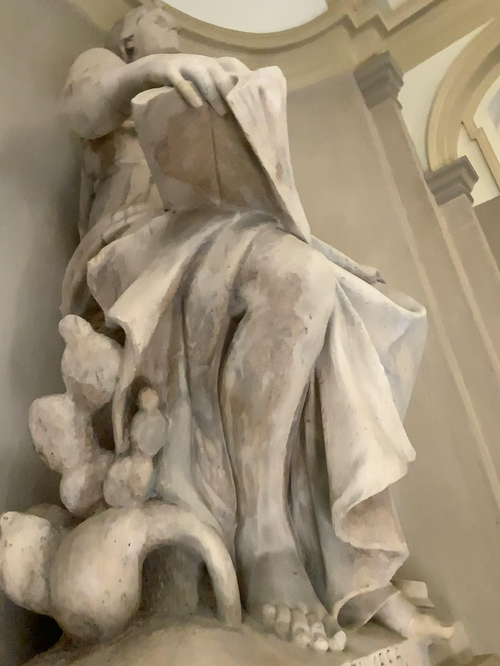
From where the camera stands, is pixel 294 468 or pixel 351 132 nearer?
pixel 294 468

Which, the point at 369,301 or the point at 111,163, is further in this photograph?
the point at 111,163

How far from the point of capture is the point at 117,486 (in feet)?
4.77

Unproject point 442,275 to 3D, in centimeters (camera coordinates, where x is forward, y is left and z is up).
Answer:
(349, -120, 35)

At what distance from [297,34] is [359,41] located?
0.49 meters

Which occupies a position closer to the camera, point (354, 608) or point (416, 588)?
point (354, 608)

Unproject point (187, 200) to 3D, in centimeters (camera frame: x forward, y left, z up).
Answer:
(172, 20, 41)

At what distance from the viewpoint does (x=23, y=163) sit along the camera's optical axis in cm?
249

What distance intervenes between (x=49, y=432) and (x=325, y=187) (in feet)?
9.38

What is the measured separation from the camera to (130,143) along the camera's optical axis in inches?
88.0

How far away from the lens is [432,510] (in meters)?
2.87

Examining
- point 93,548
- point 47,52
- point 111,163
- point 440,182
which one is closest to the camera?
point 93,548

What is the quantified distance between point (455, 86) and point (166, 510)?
385 centimetres

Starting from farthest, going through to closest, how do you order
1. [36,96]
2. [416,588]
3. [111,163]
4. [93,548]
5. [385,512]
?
[36,96] → [111,163] → [416,588] → [385,512] → [93,548]

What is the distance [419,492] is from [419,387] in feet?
1.84

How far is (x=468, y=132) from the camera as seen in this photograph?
4.01m

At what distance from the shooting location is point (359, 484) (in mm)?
1335

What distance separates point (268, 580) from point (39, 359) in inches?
48.4

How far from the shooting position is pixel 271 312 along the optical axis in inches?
56.6

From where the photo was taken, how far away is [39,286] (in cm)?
230

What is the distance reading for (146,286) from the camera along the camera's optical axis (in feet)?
4.73

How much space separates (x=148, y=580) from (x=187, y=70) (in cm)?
139

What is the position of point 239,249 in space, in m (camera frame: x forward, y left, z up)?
(1.48, 0.03, 0.22)
